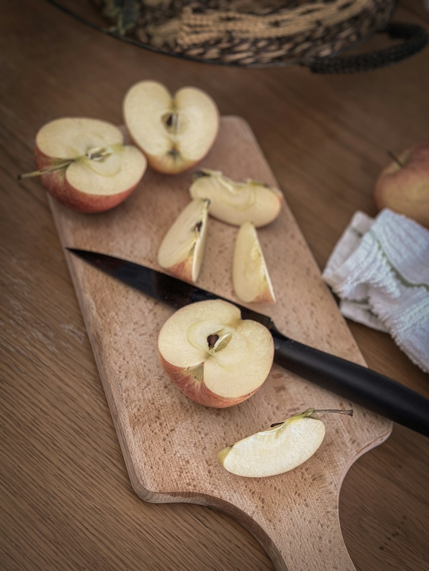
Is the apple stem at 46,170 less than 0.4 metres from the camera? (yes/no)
No.
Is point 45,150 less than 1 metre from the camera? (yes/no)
Yes.
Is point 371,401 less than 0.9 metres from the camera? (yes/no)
Yes.
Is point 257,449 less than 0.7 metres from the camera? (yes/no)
Yes.
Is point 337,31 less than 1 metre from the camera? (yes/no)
Yes.
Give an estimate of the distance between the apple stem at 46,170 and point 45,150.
Approximately 0.014 metres.
